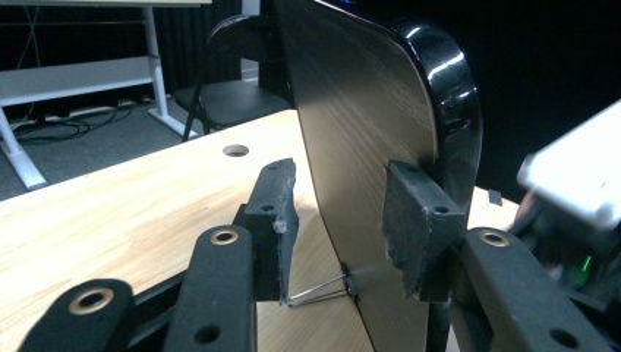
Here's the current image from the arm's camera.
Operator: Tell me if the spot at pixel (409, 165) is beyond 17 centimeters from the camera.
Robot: No.
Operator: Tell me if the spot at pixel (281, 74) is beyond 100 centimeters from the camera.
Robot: Yes.
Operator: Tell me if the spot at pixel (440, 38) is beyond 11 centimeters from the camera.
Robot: No.
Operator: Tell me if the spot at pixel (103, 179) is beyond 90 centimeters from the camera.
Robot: No.
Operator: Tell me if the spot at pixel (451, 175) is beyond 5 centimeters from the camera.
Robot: Yes.
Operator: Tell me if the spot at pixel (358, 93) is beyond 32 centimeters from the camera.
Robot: No.
